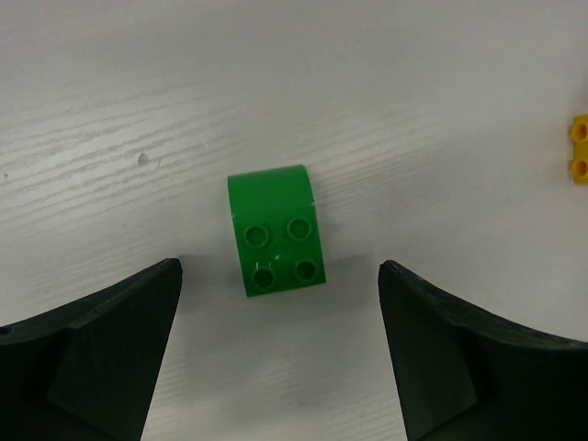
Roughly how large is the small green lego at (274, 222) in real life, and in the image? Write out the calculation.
Real span ≈ 4.7 cm
Edges: (266, 170), (286, 289)
Span in the image = √((286 - 266)² + (289 - 170)²) = 121 px
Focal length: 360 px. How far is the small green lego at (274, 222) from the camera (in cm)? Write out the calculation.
Distance from the camera = focal length × real span / span in the image = 360 × 4.7 / 121 = 14.0 cm
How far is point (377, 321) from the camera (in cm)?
16.1
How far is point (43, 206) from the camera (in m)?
0.140
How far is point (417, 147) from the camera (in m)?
0.153
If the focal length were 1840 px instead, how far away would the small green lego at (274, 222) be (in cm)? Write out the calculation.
Distance from the camera = focal length × real span / span in the image = 1840 × 4.7 / 121 = 71.5 cm
